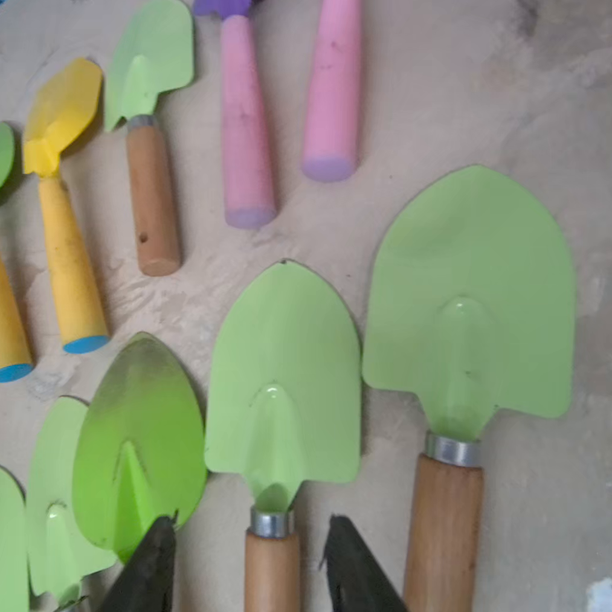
(1) Relative to my gripper, is the bright shovel seen at <151, 68> on the left or the right?
Solution: left
(2) Is the pale-green pointed shovel seen at <284, 418> positioned to the left or right of the gripper in this frame?
Solution: right
(3) Which direction along the image's vertical axis must the gripper shift to point at the bright shovel seen at <151, 68>?
Solution: up
(4) Distance from the jaw tips to the pale-green pointed shovel seen at <284, 418> along the approach axis (inches)? No need to be exact.
Solution: 3
